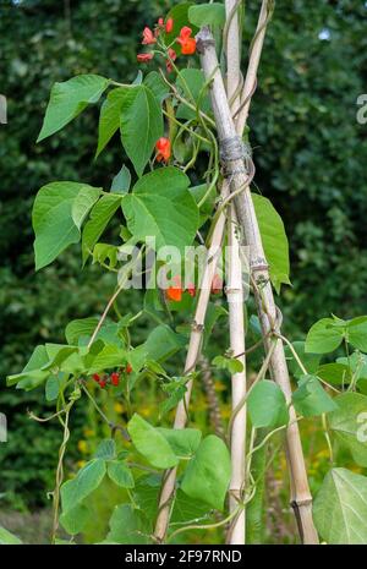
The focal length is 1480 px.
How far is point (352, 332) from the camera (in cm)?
178.8
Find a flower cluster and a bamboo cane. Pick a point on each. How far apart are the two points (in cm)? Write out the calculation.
Flower cluster: pixel (169, 50), depth: about 195.4 cm
Bamboo cane: pixel (256, 271), depth: about 180.9 cm
Difference in the image plane: about 31.0 cm
Depth difference = 195.4 - 180.9 = 14.5 cm
Distance = sqrt(difference in the image plane^2 + depth difference^2) = sqrt(31.0^2 + 14.5^2) = 34.2 cm
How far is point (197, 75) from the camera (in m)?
1.94
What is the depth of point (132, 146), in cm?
183.9
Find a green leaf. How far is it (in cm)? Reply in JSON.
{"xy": [273, 240], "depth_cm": 193.9}
